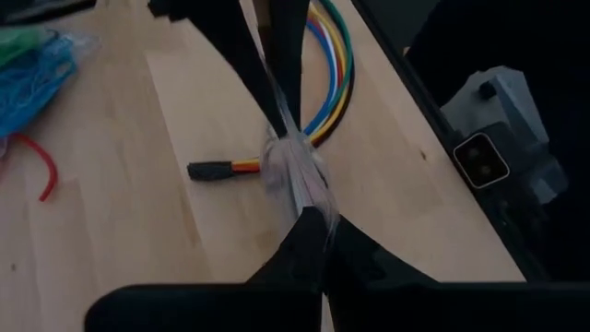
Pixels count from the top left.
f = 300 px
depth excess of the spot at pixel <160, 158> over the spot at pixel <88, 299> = 0.044 m
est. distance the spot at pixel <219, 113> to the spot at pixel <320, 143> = 0.104 m
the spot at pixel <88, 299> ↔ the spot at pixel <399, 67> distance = 0.369 m
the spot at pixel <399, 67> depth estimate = 0.334 m
